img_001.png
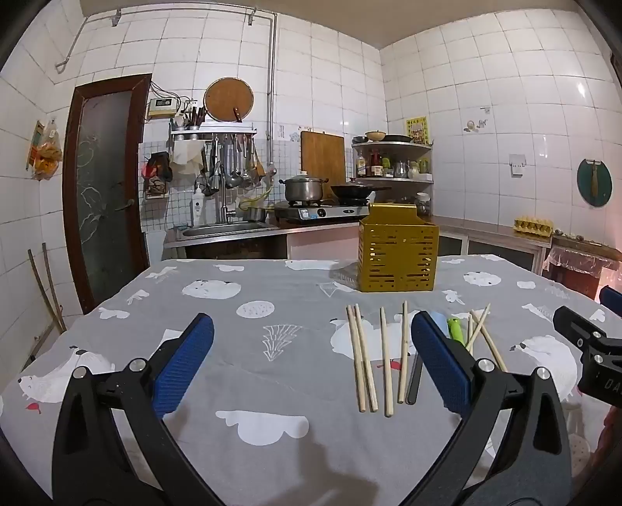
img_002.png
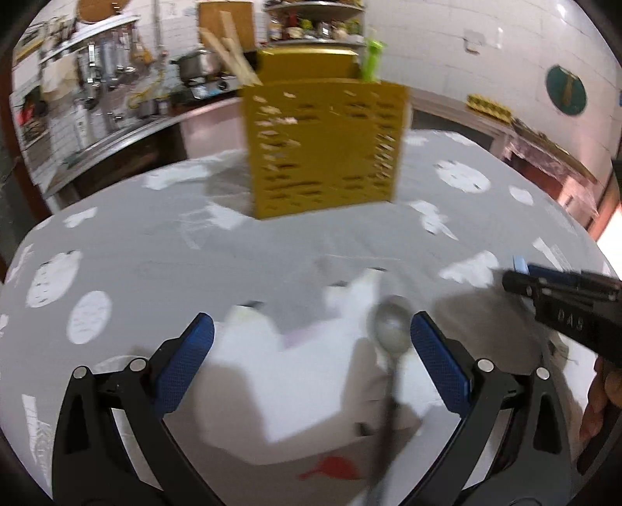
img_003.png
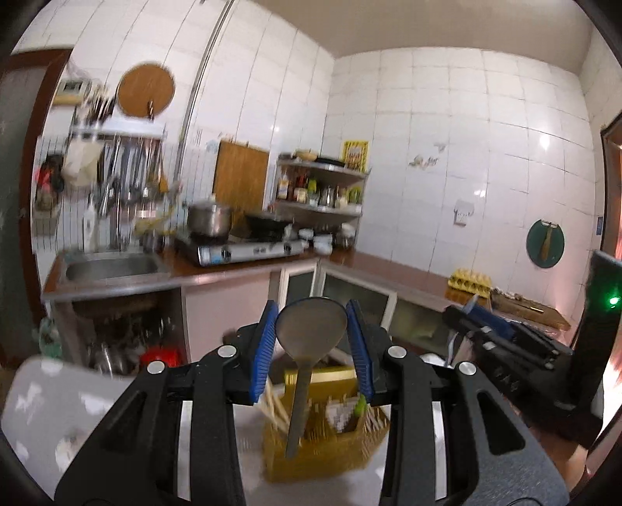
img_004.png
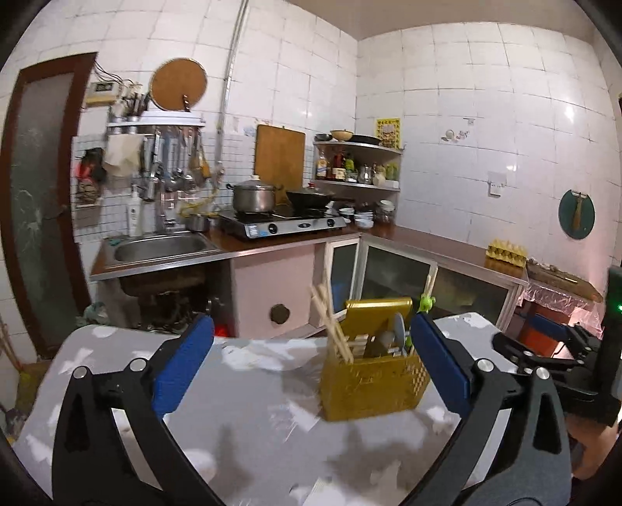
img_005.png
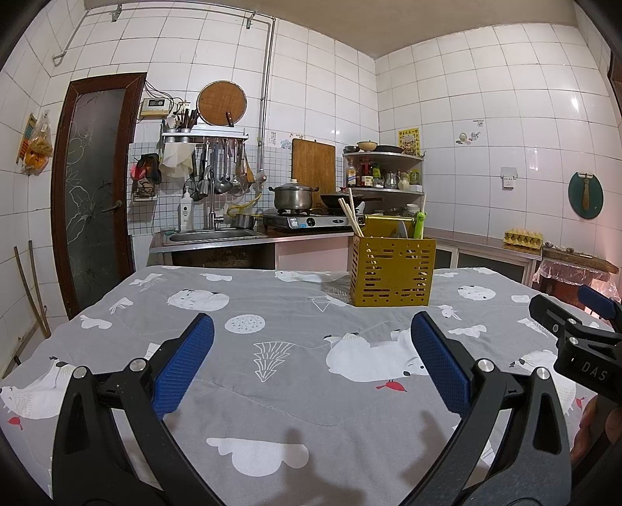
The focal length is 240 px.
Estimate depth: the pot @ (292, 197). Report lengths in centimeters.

Approximately 144.3cm.

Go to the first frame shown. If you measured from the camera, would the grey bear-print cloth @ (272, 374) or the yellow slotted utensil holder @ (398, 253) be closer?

The grey bear-print cloth is the nearer one.

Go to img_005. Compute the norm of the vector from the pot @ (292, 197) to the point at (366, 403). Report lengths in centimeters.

Somewhere around 134.0cm.

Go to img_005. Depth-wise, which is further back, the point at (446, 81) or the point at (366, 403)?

Farther: the point at (446, 81)

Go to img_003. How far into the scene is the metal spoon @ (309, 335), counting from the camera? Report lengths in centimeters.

The camera is 11.6cm from the metal spoon @ (309, 335).

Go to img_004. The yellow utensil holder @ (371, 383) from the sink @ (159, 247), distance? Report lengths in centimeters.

roughly 106.6cm

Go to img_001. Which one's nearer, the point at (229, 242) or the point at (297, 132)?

The point at (229, 242) is nearer.

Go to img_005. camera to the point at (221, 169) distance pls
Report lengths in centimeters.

It's roughly 147.5cm from the lens.

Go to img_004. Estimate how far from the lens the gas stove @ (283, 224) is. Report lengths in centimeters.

123.1cm or so.

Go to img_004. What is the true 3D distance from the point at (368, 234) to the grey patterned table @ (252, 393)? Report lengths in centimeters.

Looks like 134.9cm.

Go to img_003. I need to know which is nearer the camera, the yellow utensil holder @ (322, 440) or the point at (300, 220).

The yellow utensil holder @ (322, 440) is closer to the camera.

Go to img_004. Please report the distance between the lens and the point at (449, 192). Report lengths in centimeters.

It's roughly 160.5cm from the lens.

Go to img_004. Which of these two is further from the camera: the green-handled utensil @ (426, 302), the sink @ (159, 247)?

Probably the sink.

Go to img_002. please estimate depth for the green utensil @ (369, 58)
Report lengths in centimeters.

Roughly 19.5cm.

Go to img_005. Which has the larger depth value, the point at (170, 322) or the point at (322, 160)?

The point at (322, 160) is further.

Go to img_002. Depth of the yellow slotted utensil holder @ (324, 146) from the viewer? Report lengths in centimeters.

19.8cm, roughly.

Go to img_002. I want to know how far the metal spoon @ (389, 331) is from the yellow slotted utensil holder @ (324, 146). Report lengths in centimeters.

Just about 15.8cm.

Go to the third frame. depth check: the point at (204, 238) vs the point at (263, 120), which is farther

The point at (263, 120), I'd say.

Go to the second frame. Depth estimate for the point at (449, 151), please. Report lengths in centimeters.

Roughly 38.0cm from the viewpoint.

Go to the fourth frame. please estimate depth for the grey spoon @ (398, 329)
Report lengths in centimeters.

Around 30.3cm.

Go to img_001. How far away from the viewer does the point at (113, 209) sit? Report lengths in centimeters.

Looks like 117.2cm.

